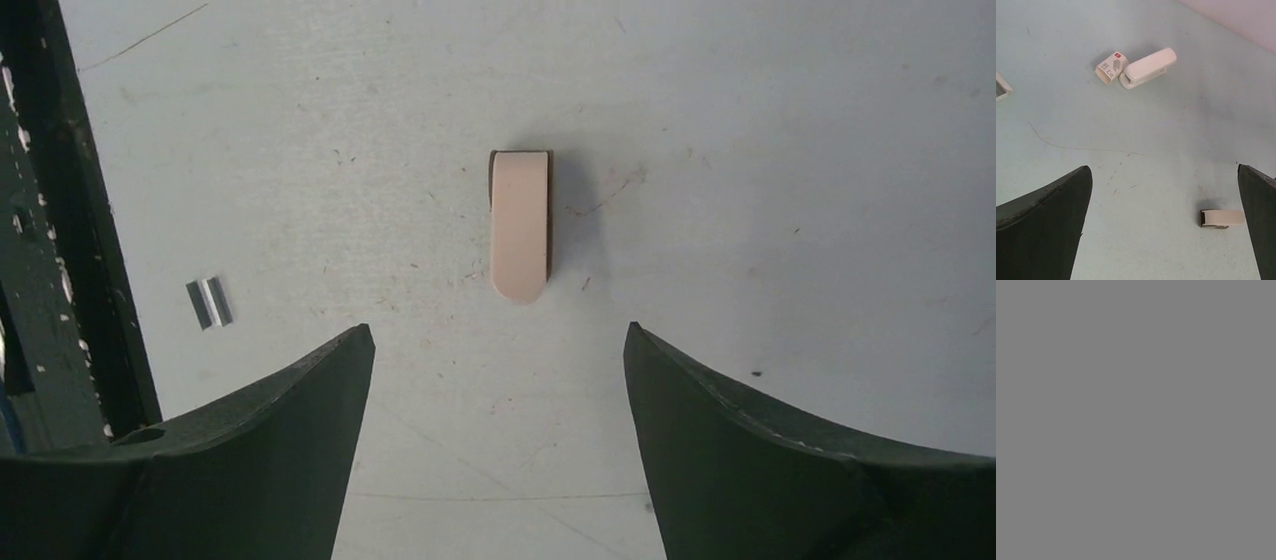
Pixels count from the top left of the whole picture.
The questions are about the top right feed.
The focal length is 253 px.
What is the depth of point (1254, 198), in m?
0.123
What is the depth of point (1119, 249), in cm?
32.2
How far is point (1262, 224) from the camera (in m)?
0.112
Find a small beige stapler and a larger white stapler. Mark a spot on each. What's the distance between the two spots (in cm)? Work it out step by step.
Small beige stapler: at (1223, 218), depth ≈ 41.1 cm
Larger white stapler: at (1149, 67), depth ≈ 40.4 cm
Gap across the image ≈ 27.4 cm
Depth gap = 41.1 - 40.4 = 0.7 cm
Straight-line distance = √(gap across the image² + depth gap²) = √(27.4² + 0.7²) = 27.4 cm
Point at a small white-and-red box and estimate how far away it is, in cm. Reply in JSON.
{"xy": [1111, 65], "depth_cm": 39.4}
